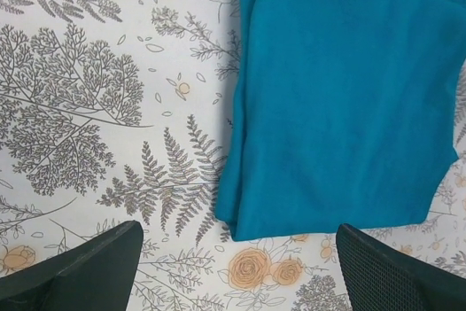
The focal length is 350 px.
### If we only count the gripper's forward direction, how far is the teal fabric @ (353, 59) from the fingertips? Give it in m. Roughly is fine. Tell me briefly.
The along-axis distance from the fingertips to the teal fabric @ (353, 59) works out to 0.16 metres.

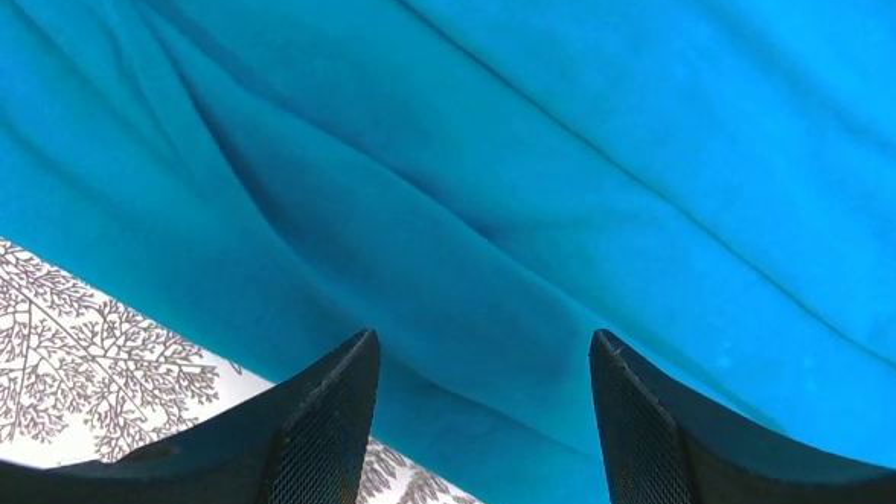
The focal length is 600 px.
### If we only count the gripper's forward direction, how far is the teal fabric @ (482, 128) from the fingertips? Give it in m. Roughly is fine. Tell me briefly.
The along-axis distance from the fingertips to the teal fabric @ (482, 128) works out to 0.05 metres.

